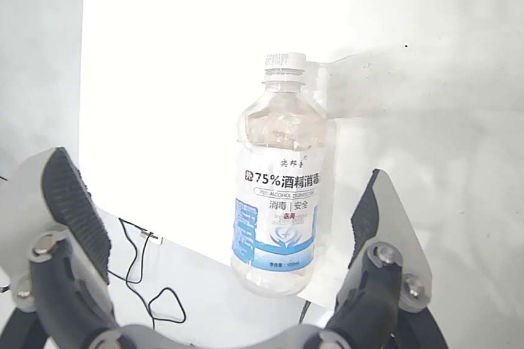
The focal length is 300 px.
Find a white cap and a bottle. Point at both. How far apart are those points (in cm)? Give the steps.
White cap: pixel (276, 61), depth ≈ 19.7 cm
Bottle: pixel (279, 131), depth ≈ 19.6 cm
Difference in the image plane ≈ 4.7 cm
Depth difference = 19.7 − 19.6 = 0.1 cm
Total distance = √(difference in the image plane² + depth difference²) = √(4.7² + 0.1²) = 4.7 cm
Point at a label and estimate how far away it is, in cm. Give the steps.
Pixel: (276, 189)
Opposite edges: (274, 271), (280, 148)
Apparent size = √((280 − 274)² + (271 − 148)²) = 123 px
Physical size ≈ 8.9 cm
Depth = focal length × physical size / apparent size = 300 × 8.9 / 123 = 21.7 cm
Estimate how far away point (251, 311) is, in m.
1.048
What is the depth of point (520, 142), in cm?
18.5
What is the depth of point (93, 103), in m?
0.339
